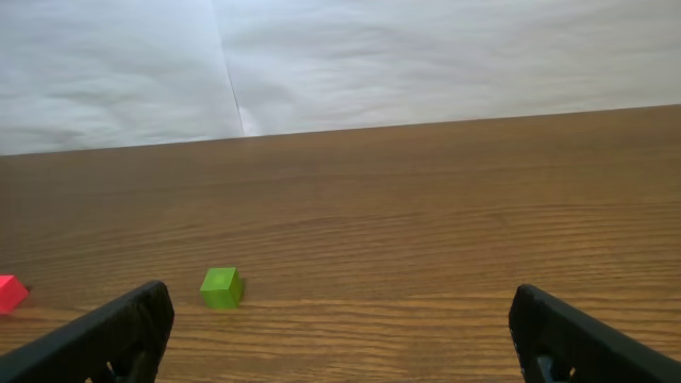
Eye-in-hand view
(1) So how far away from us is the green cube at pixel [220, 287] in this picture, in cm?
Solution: 30.5 cm
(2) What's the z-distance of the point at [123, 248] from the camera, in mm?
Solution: 409 mm
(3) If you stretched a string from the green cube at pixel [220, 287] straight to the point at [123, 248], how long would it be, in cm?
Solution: 18.5 cm
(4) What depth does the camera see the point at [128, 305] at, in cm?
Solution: 8.0 cm
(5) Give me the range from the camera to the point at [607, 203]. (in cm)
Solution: 38.8 cm
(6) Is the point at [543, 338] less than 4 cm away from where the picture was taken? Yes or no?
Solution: no
